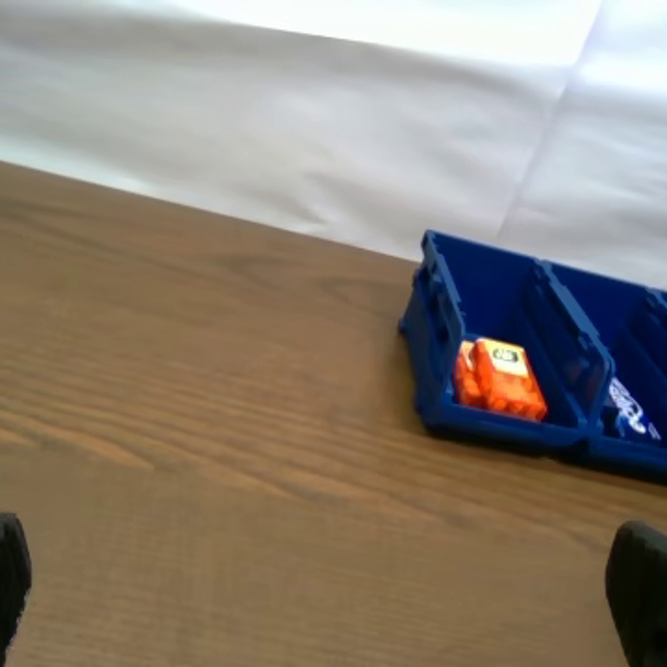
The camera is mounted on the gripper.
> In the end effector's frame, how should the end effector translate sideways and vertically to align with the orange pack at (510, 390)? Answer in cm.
Right by 11.3 cm, then down by 12.7 cm.
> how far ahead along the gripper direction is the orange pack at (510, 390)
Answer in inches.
10.3 in.
